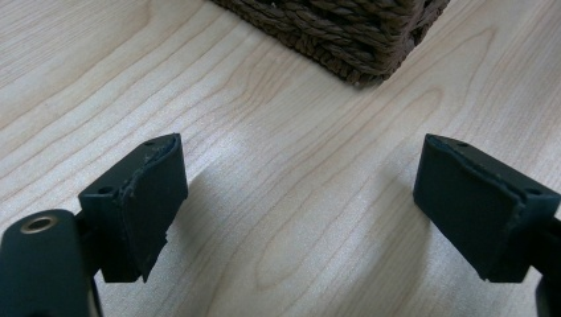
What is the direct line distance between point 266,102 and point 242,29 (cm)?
Measured point to point, point 266,102 and point 242,29 are 4.3 cm apart.
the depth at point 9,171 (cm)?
Point 9,171 is at a depth of 10.7 cm.
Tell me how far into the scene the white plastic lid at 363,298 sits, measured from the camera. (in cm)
I don't see the white plastic lid anywhere in the frame.
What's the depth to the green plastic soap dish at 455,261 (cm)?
No green plastic soap dish in view, so I can't say.
